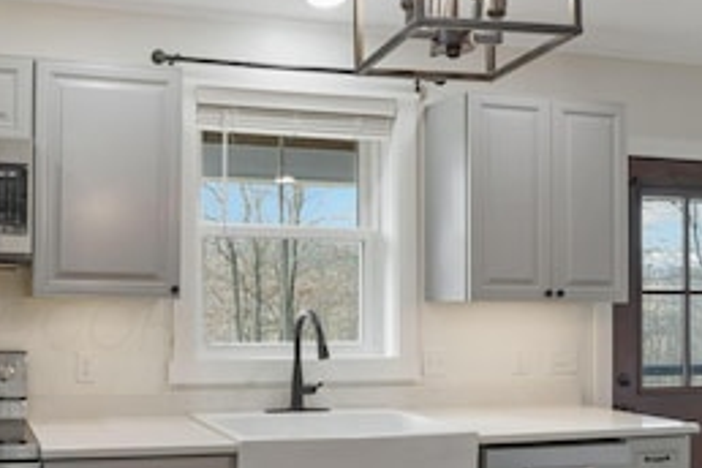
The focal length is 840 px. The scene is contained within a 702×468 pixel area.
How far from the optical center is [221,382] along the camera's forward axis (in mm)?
3392

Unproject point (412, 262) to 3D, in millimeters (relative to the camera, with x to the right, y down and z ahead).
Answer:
(240, 137, 3837)

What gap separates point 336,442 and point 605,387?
178cm

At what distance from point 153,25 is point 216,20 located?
0.87ft

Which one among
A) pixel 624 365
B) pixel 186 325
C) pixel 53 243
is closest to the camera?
pixel 53 243

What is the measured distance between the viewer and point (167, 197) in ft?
10.0

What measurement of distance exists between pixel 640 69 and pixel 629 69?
0.19ft

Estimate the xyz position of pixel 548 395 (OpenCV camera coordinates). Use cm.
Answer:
(87, 76, 410)

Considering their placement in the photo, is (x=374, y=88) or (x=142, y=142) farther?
(x=374, y=88)

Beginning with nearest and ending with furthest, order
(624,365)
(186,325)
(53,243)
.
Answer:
(53,243) → (186,325) → (624,365)

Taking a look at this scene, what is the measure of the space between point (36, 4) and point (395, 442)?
216cm

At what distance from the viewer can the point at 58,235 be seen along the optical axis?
9.37ft

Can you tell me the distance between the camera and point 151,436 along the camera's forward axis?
108 inches

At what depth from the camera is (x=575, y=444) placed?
3.32 meters

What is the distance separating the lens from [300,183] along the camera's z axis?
3764 millimetres

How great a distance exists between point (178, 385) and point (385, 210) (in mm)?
1216

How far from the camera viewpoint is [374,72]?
164 cm

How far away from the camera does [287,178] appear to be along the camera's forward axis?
3737 millimetres

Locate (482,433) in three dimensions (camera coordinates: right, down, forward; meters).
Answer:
(0.45, 0.73, 3.15)

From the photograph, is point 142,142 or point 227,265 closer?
point 142,142

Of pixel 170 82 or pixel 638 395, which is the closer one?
pixel 170 82

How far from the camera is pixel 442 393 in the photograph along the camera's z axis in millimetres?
3851

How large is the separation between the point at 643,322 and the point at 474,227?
48.4 inches
